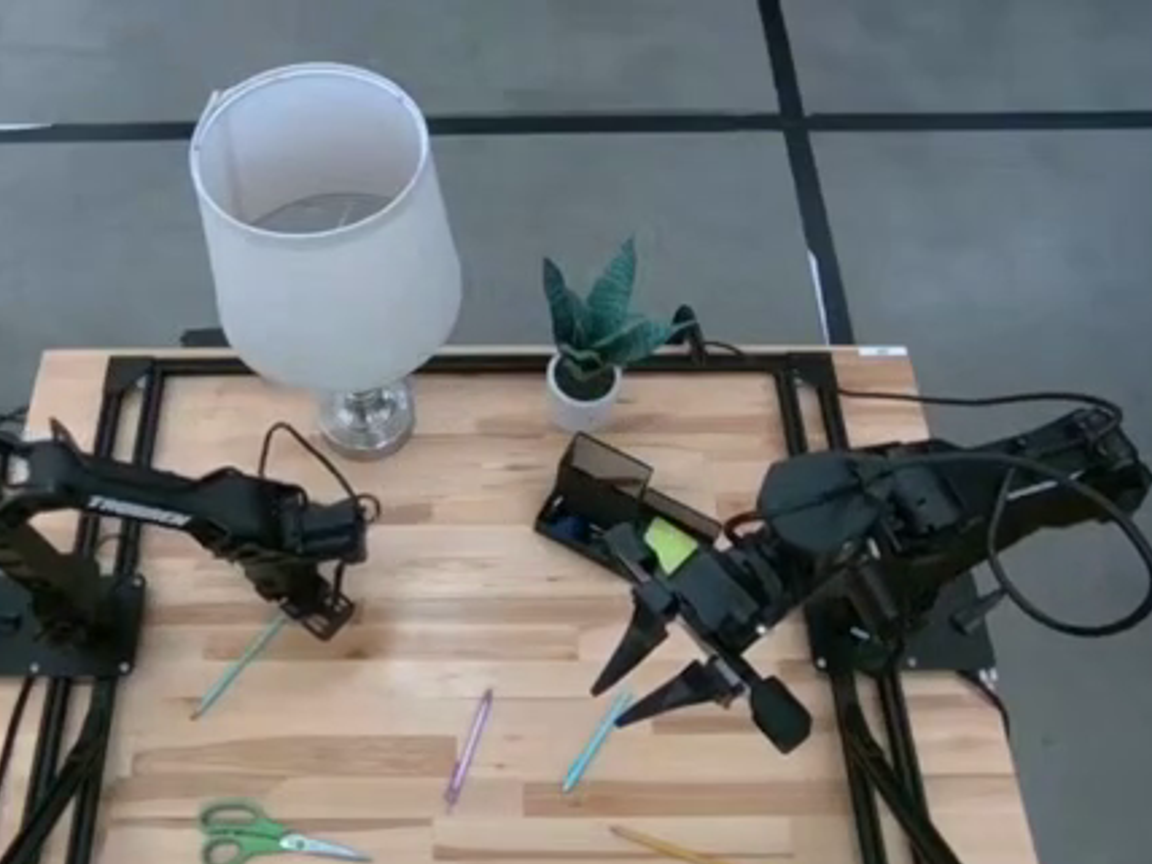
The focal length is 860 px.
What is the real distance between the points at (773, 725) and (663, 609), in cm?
10.3
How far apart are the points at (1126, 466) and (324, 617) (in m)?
0.73
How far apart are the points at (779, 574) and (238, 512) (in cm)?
47.8
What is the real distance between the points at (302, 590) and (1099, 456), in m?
0.74
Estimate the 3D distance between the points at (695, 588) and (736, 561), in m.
0.06
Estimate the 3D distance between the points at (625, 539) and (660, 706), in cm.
11.5
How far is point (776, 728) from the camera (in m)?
0.53
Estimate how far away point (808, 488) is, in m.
0.50
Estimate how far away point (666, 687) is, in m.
0.57
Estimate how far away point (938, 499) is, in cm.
55.1
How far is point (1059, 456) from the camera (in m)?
0.60
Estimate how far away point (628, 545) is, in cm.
60.2
